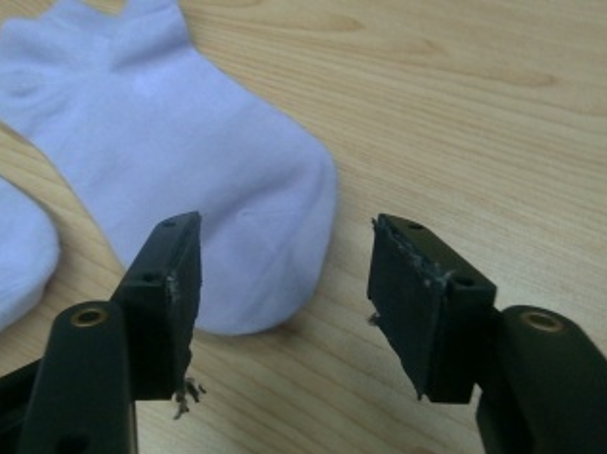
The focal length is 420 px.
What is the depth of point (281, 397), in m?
0.13
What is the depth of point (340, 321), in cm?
14.0
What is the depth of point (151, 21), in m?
0.19
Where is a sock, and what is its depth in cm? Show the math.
Location: (167, 144)
Edge pixels: (97, 220), (234, 82)
Size in the image = √((234 - 97)² + (220 - 82)²) = 194 px
Real size ≈ 8.3 cm
Distance = focal length × real size / size in the image = 420 × 8.3 / 194 = 18.0 cm
